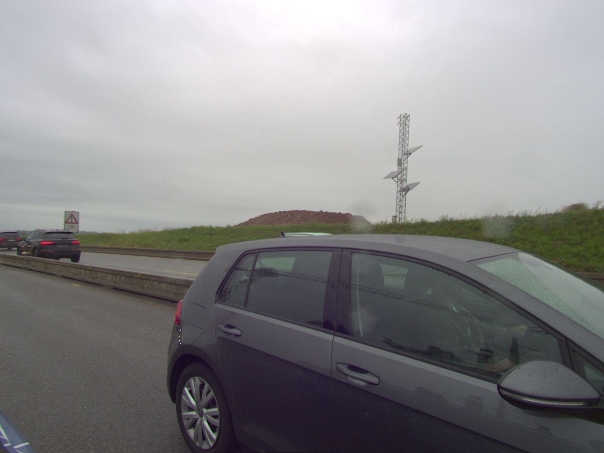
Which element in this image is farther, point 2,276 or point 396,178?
point 396,178

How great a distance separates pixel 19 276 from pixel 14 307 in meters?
6.94

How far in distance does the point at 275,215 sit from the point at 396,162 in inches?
684

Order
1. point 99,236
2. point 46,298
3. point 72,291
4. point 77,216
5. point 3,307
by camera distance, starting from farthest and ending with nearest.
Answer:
1. point 99,236
2. point 77,216
3. point 72,291
4. point 46,298
5. point 3,307

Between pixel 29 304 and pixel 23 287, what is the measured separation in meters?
3.09

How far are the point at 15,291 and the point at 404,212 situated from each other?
29726 millimetres

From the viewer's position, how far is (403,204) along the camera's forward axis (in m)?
34.0

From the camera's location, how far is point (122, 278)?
9.45 m

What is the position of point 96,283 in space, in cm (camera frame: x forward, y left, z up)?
(1038, 575, -154)

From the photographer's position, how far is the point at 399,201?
1356 inches

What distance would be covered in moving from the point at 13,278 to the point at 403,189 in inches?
1133

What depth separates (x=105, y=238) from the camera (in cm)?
4799

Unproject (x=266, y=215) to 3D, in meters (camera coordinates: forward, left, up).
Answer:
(48.61, 4.51, 1.41)

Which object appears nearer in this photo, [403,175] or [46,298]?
[46,298]

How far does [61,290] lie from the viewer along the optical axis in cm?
950

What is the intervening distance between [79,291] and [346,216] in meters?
37.1

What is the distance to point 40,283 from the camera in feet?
35.7

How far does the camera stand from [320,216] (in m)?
42.8

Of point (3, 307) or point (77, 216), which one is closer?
point (3, 307)

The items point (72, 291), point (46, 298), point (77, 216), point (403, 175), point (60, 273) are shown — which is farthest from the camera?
point (77, 216)

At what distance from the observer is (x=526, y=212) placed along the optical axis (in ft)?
62.1

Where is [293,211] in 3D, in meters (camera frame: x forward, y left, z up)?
(45.25, 0.97, 1.75)

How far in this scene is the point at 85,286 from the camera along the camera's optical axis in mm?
10385
